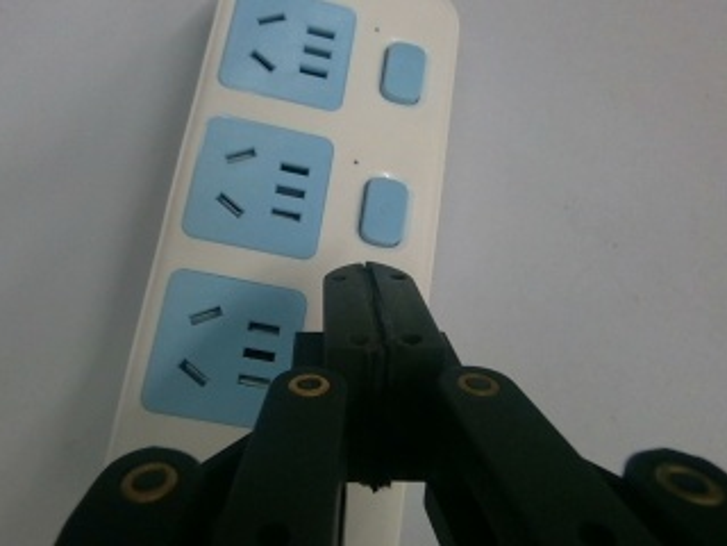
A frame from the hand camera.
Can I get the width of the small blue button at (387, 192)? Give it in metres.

roughly 0.012 metres

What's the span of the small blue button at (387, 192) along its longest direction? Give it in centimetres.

Approximately 1.8 centimetres.

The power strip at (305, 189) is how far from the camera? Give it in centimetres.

Roughly 12.9 centimetres.

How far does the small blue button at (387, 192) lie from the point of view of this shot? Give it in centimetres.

Roughly 13.2 centimetres.

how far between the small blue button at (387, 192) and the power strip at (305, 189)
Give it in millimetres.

Close to 22 millimetres.

